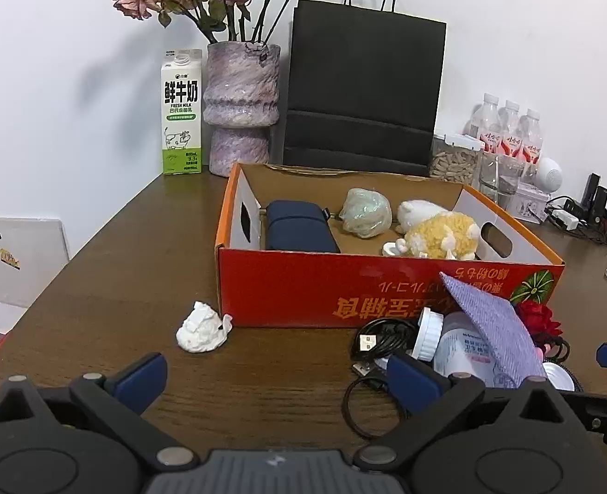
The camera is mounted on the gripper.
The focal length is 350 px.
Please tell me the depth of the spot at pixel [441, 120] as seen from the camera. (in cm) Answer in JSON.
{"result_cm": 65}

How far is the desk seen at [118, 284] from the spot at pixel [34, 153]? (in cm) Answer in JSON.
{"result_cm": 67}

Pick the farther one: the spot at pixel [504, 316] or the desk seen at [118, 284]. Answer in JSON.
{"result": "desk seen at [118, 284]"}

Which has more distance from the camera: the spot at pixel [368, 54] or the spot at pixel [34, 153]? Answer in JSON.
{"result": "spot at pixel [34, 153]"}

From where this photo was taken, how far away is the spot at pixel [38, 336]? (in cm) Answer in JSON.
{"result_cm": 22}

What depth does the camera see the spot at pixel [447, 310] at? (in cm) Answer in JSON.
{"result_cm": 28}

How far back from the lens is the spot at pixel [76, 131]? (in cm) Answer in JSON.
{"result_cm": 64}

